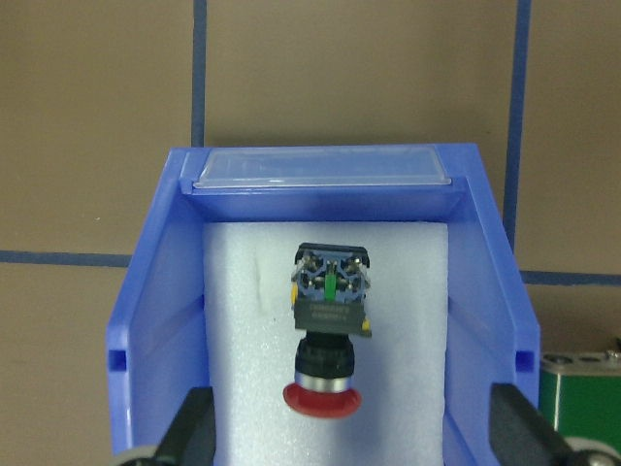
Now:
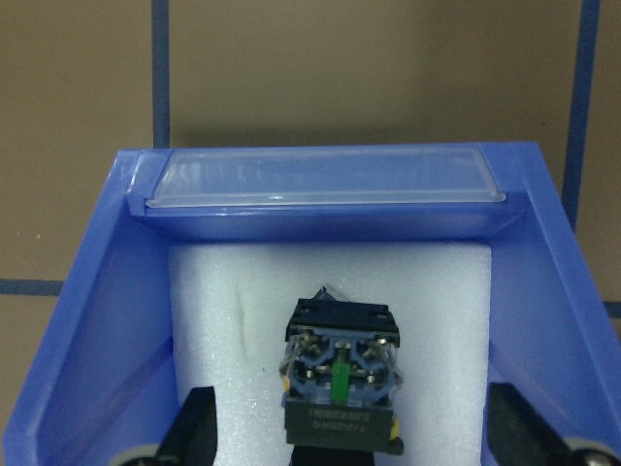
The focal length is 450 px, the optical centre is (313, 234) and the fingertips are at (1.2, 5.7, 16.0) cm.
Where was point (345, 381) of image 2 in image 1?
[333, 286]
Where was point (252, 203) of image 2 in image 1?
[269, 185]
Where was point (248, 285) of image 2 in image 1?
[264, 253]
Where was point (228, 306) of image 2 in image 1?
[248, 269]
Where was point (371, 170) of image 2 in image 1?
[355, 162]
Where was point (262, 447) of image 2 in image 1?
[272, 383]
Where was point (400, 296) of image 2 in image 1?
[379, 261]
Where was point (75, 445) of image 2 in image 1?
[148, 344]
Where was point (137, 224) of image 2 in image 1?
[185, 202]
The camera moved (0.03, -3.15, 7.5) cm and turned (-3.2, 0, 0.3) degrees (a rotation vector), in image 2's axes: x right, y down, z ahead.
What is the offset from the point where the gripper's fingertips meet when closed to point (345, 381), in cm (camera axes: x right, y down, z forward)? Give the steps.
Match in image 1: (333, 286)
Lens distortion: small
With the camera's turn undone = (333, 286) rotated by (3.2, 0, -0.3) degrees = (333, 261)
Disparity in y = 261 − 381 = -120 px
Pixels from centre = 261 − 234 = 27 px
Depth = (focal length × move down − pixels from centre × move ahead) / disparity = (450 × (-3.15) − 27 × 7.5) / (-120) = (-1417.5 − 202.5) / (-120) = -1620 / (-120) = 13.5 cm
Right of the camera = (x − centre x) × depth / focal length = (345 − 313) × 13.5 / 450 = 1.0 cm
Down from the camera = (y − centre y) × depth / focal length = (381 − 234) × 13.5 / 450 = 4.4 cm
Offset = (right, down, depth) − fingertips = (1.0, 4.4, 13.5) − (1.2, 5.7, 16.0) = (-0.2, -1.3, -2.5) cm
Between the fingers? maybe
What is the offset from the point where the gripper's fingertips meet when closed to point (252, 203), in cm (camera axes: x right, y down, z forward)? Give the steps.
Match in image 1: (269, 185)
Lens distortion: small
With the camera's turn undone = (269, 185) rotated by (3.2, 0, -0.3) degrees = (268, 160)
Disparity in y = 160 − 203 = -43 px
Pixels from centre = 160 − 234 = -74 px
Depth = (focal length × move down − pixels from centre × move ahead) / disparity = (450 × (-3.15) − (-74) × 7.5) / (-43) = (-1417.5 − (-555)) / (-43) = -862.5 / (-43) = 20.1 cm
Right of the camera = (x − centre x) × depth / focal length = (252 − 313) × 20.1 / 450 = -2.7 cm
Down from the camera = (y − centre y) × depth / focal length = (203 − 234) × 20.1 / 450 = -1.4 cm
Offset = (right, down, depth) − fingertips = (-2.7, -1.4, 20.1) − (1.2, 5.7, 16.0) = (-3.9, -7.1, 4.1) cm
Between the fingers? no
